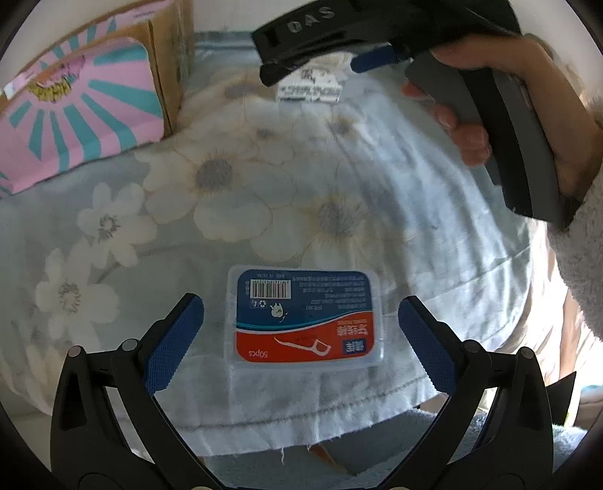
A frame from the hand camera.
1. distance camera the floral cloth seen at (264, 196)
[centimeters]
About 15.4 cm.
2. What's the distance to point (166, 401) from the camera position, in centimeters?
About 10.1 cm.
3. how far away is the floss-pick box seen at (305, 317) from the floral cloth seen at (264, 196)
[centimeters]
About 8.4 cm.
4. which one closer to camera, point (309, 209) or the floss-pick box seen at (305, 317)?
The floss-pick box seen at (305, 317).
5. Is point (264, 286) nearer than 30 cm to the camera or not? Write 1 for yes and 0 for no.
1
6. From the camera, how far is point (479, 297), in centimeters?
About 15.8 cm.
